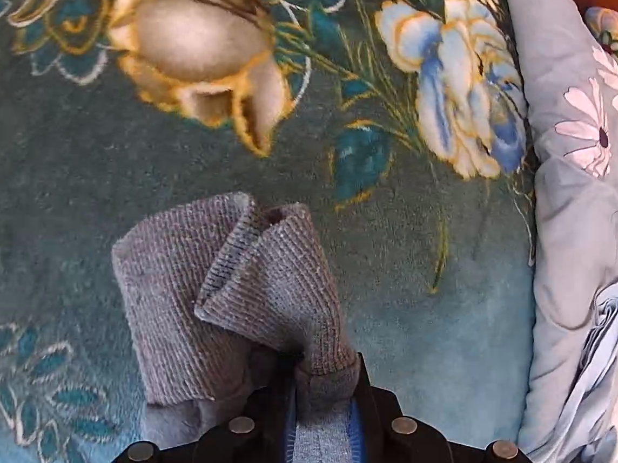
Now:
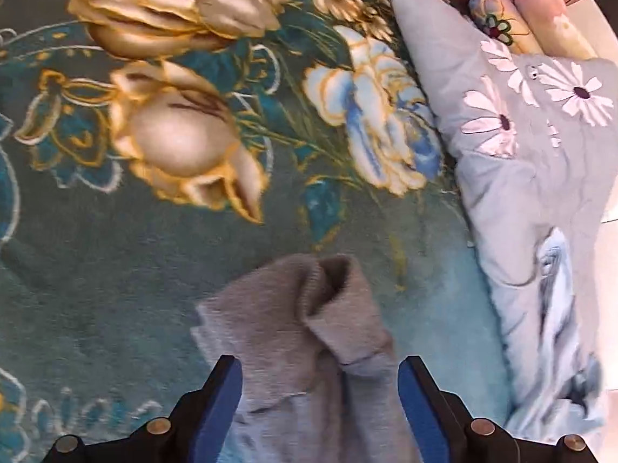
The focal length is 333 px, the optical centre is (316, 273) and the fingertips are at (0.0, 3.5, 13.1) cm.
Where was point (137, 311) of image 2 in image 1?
[72, 231]
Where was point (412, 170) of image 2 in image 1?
[487, 154]
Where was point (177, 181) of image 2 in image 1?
[170, 83]
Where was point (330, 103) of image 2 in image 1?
[406, 45]
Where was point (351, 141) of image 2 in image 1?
[422, 94]
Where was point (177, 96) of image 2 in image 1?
out of view
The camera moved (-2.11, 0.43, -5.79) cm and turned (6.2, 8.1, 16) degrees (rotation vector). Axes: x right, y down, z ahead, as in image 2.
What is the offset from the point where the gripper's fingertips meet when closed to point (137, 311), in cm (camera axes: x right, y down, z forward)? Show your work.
Same point in image 1: (72, 231)
Lens distortion: too large to triangulate
Estimated depth ~ 15.0 cm
Right of the camera ~ -9.0 cm
Down from the camera ~ 1.9 cm
From the fingertips = (right, down, depth) - fingertips = (-9.0, 1.9, 15.0) - (0.0, 3.5, 13.1) = (-9.0, -1.6, 1.9) cm
Would closing now pinch that exact spot? no
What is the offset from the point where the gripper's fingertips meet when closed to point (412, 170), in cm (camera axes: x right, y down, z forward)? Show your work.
Same point in image 1: (487, 154)
Lens distortion: too large to triangulate
Estimated depth ~ 32.1 cm
Right of the camera ~ 9.9 cm
Down from the camera ~ -10.7 cm
From the fingertips = (right, down, depth) - fingertips = (9.9, -10.7, 32.1) - (0.0, 3.5, 13.1) = (9.9, -14.2, 19.0) cm
Would closing now pinch that exact spot? no
